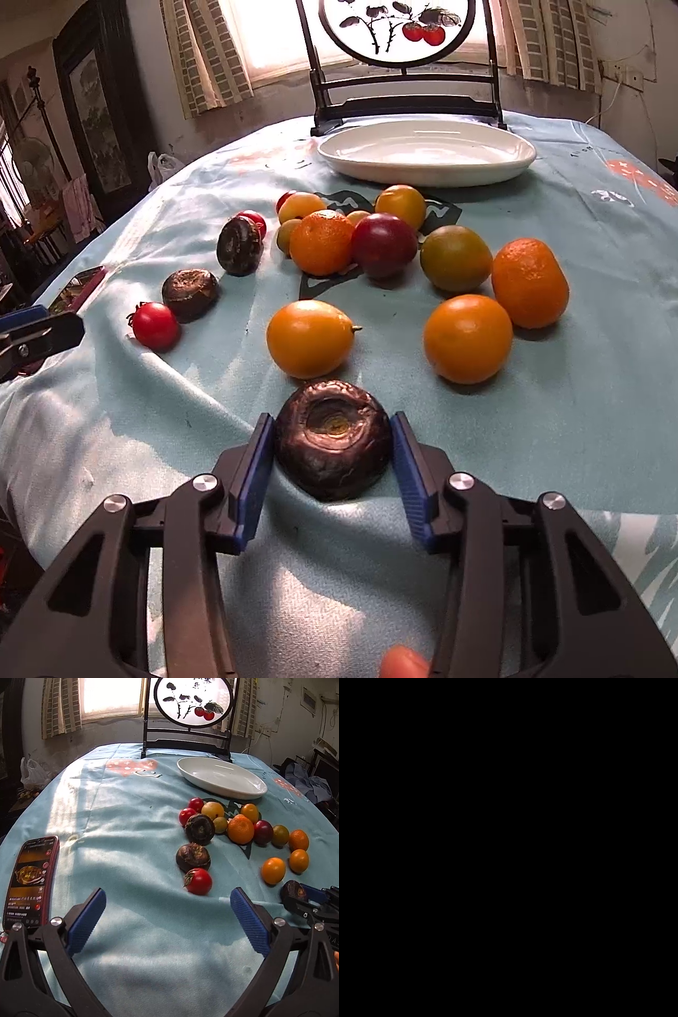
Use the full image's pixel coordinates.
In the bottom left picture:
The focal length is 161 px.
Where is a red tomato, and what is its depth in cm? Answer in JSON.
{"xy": [198, 881], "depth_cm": 15.9}
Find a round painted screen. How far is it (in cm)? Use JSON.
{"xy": [188, 707], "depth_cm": 44.5}
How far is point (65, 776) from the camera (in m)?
0.350
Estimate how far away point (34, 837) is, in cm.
20.4
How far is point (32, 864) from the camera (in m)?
0.167
